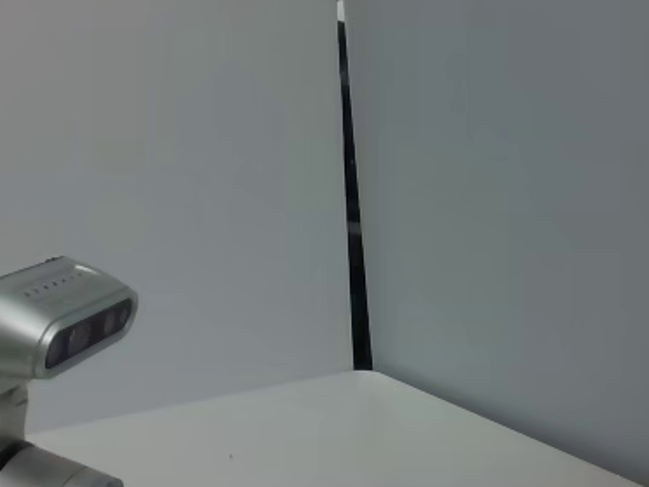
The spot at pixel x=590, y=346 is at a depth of 28.7 inches.
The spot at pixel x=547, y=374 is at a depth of 30.6 inches.
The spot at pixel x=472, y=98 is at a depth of 31.7 inches.
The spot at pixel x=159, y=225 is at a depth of 35.2 inches.
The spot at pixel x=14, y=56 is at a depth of 32.3 inches.
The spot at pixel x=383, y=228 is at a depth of 37.8 inches.
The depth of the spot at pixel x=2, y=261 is 33.1 inches.
